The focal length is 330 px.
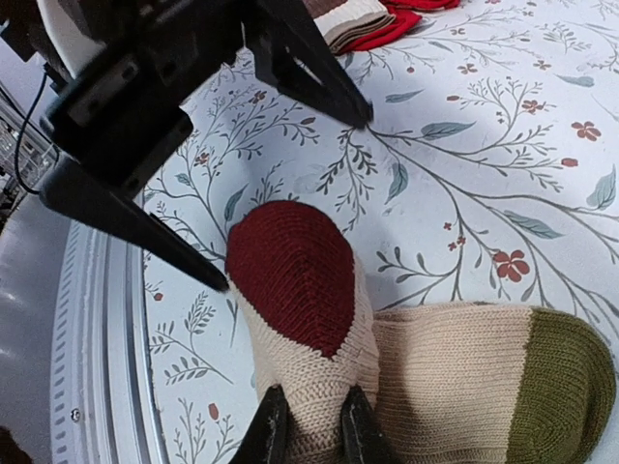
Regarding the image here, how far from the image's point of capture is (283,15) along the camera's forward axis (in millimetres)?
119

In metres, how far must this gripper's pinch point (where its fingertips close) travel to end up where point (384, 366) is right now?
0.025

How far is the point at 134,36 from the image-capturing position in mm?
104

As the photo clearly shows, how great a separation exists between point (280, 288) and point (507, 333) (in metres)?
0.070

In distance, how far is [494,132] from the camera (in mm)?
155

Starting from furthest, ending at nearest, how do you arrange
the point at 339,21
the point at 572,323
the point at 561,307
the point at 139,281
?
the point at 339,21 → the point at 139,281 → the point at 561,307 → the point at 572,323

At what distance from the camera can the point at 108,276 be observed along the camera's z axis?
0.746ft

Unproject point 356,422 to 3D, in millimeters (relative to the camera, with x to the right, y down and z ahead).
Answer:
(11, 46, 69)

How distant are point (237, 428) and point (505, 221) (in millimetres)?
149

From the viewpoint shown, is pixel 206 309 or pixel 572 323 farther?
pixel 206 309

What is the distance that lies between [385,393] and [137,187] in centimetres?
14.2

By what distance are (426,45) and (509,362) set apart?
0.780 feet

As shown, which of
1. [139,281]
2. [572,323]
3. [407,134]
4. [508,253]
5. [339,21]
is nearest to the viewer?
[572,323]

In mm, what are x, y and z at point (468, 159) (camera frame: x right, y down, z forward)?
(80, -36, 153)

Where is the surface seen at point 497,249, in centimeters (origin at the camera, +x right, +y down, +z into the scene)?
(7.8, 0.9, 12.3)

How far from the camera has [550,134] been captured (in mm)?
138

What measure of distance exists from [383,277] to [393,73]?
0.520ft

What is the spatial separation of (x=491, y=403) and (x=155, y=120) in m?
0.175

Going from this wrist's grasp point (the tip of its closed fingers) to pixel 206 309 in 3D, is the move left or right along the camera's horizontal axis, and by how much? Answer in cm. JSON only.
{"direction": "left", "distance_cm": 5.8}

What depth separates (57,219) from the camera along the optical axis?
0.356 metres

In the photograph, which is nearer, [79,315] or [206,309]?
[206,309]

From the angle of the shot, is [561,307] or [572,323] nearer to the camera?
[572,323]

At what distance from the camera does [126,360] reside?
0.174 metres

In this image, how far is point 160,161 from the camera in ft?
0.500

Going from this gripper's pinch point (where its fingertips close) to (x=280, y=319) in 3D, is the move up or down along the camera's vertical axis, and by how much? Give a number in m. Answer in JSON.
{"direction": "up", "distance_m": 0.026}

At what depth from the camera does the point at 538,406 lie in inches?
2.80

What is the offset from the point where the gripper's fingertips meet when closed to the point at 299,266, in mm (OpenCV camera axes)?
(-5, -42, 2)
